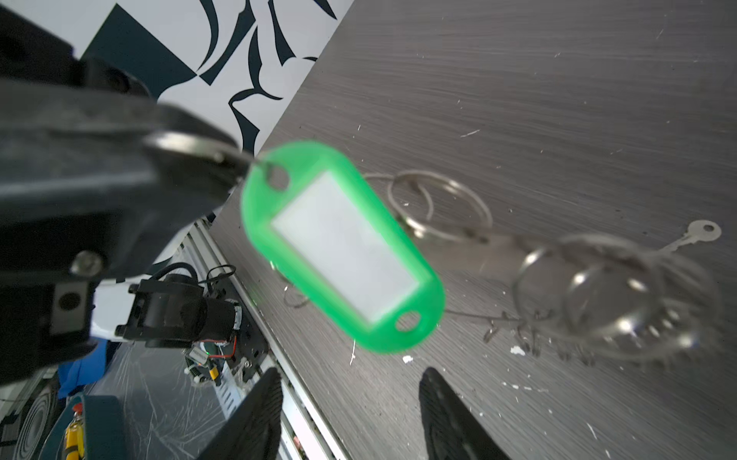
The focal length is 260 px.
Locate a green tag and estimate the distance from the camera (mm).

x=342, y=246, 48 mm

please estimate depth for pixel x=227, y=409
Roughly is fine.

385 mm, roughly.

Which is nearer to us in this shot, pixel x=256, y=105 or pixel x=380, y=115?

Pixel x=380, y=115 is the nearer one.

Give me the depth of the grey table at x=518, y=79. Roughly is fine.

The camera is 323 mm from the grey table at x=518, y=79.

